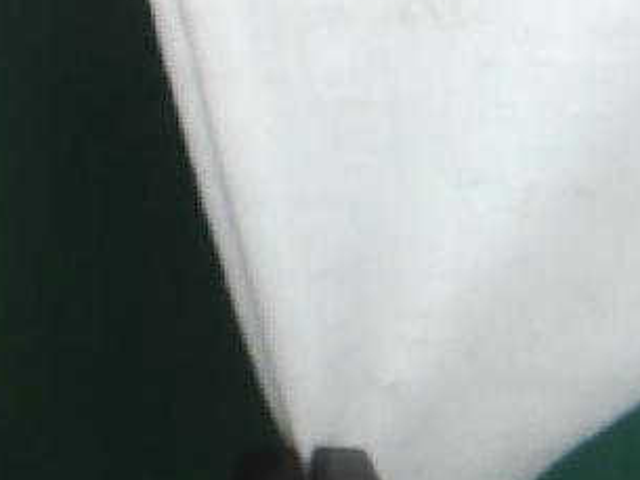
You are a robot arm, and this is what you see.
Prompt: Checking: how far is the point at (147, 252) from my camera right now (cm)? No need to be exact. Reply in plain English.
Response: Roughly 17cm from the viewpoint.

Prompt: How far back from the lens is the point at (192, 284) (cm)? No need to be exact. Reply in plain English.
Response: That's 17cm.

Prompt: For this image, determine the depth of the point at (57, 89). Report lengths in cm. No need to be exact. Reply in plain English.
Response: Somewhere near 16cm.

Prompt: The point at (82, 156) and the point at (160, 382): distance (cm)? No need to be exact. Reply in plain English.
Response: Looks like 4cm.

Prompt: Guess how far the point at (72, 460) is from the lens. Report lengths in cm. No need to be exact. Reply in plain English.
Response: It's roughly 18cm from the lens.

